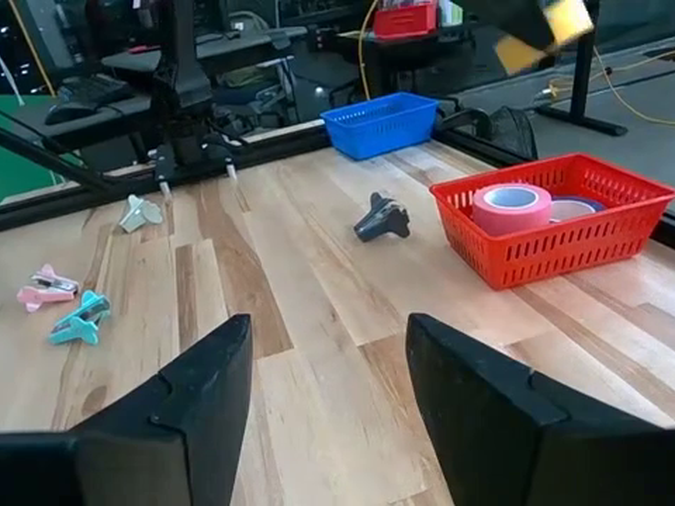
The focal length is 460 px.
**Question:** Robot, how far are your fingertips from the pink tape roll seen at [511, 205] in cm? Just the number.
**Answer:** 33.2

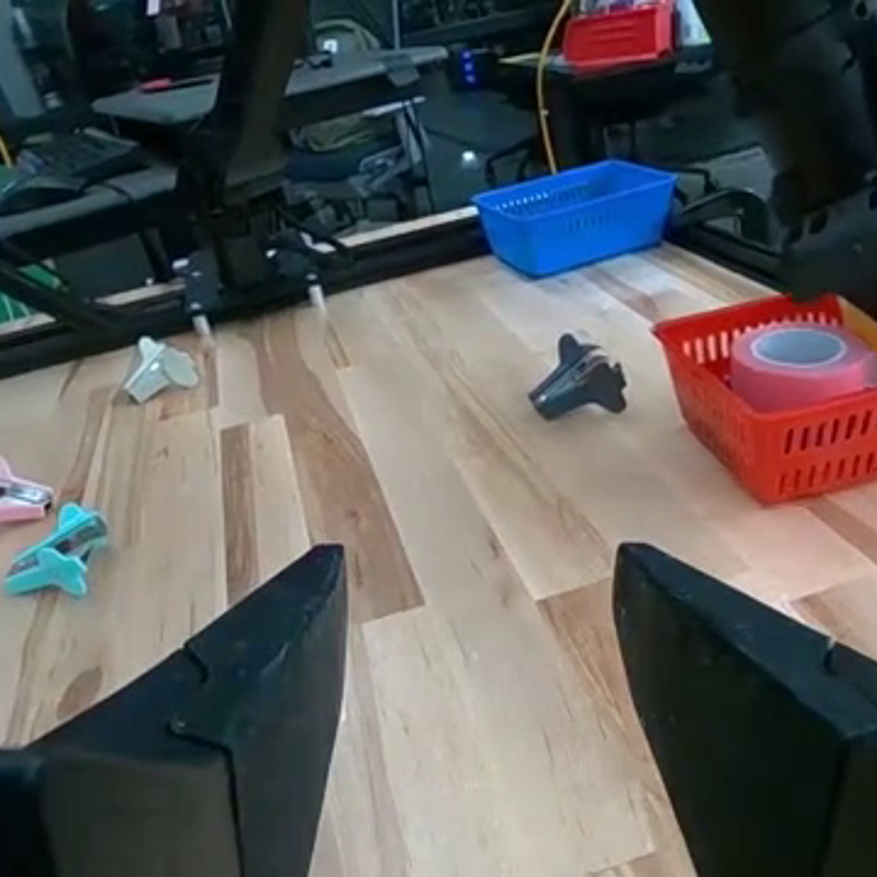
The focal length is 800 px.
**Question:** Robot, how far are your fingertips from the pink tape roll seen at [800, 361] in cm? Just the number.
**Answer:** 33.0

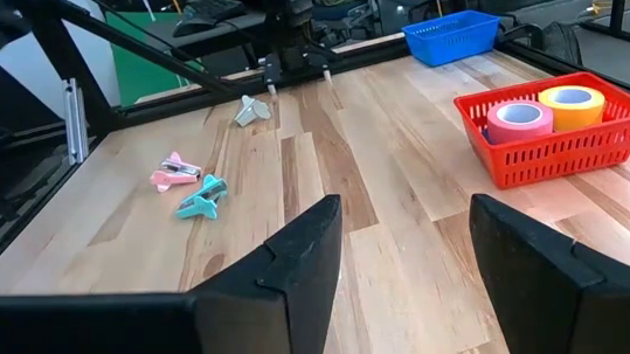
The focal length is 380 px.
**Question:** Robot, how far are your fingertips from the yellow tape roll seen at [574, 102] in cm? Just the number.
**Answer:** 33.4

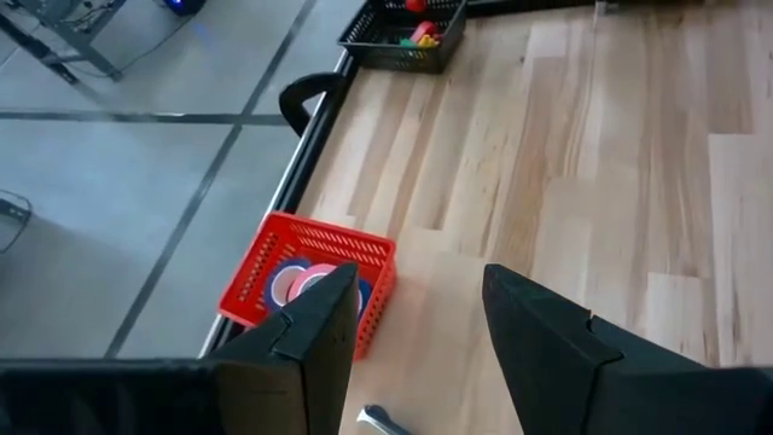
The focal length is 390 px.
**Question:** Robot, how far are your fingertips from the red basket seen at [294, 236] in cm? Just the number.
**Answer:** 32.9

